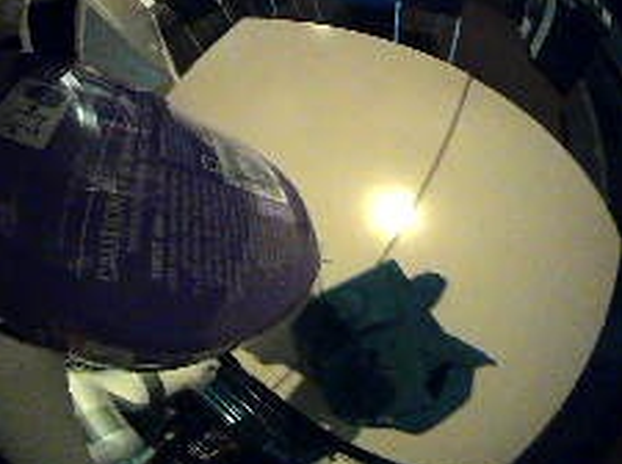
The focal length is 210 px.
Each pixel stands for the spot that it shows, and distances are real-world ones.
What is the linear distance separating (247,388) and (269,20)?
46.73 inches

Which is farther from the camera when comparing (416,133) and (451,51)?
(451,51)

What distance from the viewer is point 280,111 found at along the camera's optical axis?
433 millimetres

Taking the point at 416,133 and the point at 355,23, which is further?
the point at 355,23

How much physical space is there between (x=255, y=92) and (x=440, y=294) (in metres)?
0.609

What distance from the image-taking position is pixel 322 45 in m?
0.455

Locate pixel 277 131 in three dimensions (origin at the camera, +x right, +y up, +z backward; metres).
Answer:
(-0.072, 0.225, -0.425)

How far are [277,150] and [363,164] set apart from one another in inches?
7.16

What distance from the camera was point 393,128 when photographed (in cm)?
37.4

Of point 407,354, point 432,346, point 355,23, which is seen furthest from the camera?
point 355,23

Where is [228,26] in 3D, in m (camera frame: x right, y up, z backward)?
(-0.797, 2.060, -1.342)

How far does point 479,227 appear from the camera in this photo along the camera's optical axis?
329mm

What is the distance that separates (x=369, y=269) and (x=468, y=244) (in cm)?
19.5

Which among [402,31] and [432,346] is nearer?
[432,346]

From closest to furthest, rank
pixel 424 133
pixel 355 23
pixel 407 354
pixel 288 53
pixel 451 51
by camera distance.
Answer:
pixel 407 354, pixel 424 133, pixel 288 53, pixel 451 51, pixel 355 23

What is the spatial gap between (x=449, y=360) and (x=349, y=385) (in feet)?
0.574

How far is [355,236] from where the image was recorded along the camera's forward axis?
357 millimetres

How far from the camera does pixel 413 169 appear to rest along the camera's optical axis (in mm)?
355

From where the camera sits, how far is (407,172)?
0.356 metres

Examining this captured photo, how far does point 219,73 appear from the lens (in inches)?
20.24

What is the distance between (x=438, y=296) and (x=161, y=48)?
3.428 m

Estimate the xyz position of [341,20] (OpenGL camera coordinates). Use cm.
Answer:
(31.5, 177.4, -120.2)

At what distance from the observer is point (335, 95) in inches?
16.25
